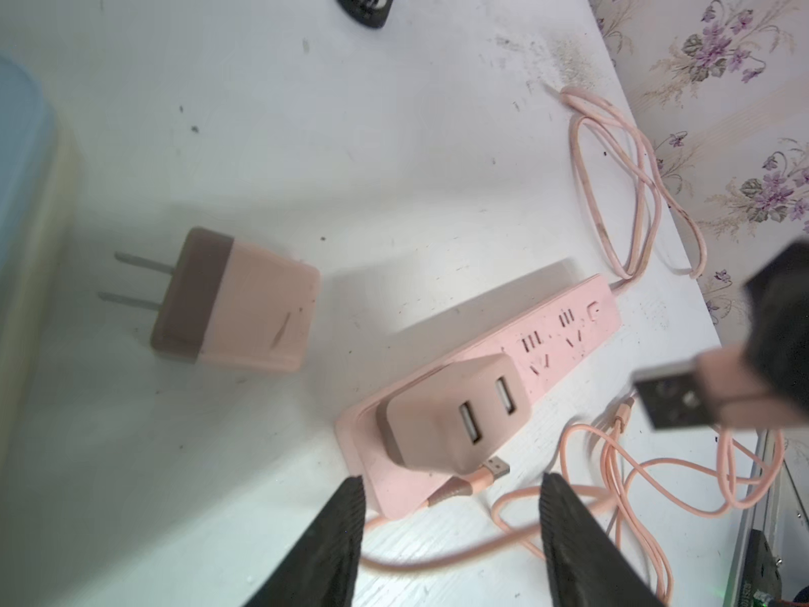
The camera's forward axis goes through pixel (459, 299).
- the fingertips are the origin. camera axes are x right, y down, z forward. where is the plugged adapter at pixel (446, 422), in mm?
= (-3, -15, 10)
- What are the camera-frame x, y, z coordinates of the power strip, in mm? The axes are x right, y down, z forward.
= (69, 19, 224)
